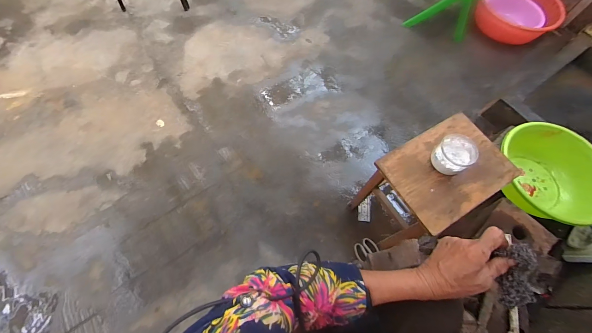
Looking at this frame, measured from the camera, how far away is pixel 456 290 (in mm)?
376

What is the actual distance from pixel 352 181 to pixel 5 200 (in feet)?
4.807

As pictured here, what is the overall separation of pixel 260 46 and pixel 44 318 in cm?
152.7

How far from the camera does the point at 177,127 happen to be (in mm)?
1334

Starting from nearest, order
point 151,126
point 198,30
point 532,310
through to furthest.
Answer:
point 532,310 < point 151,126 < point 198,30

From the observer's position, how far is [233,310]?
11.59 inches

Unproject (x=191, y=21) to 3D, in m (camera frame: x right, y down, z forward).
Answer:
(-0.617, -0.854, 1.655)

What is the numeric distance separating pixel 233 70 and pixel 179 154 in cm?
54.3

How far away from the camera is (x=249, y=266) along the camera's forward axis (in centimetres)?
111.5

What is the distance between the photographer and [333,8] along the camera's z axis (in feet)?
5.780

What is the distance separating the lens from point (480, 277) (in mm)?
371

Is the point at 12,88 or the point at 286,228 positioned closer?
the point at 286,228

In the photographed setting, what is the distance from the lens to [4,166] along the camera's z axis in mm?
1223

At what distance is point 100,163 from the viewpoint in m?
1.244

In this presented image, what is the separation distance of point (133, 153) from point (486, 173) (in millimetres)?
1374

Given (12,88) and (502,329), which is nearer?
(502,329)

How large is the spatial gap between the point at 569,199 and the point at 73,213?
2.006m

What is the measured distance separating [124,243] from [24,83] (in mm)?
1035

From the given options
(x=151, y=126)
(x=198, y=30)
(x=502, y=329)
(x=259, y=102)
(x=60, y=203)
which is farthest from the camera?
(x=198, y=30)

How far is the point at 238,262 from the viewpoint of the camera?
1.127 metres

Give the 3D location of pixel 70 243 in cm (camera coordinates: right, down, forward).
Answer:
(-88.5, 30.2, 110.0)

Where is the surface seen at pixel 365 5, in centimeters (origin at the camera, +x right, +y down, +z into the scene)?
(43.7, -100.9, 175.3)

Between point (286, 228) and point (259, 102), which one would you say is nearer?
point (286, 228)
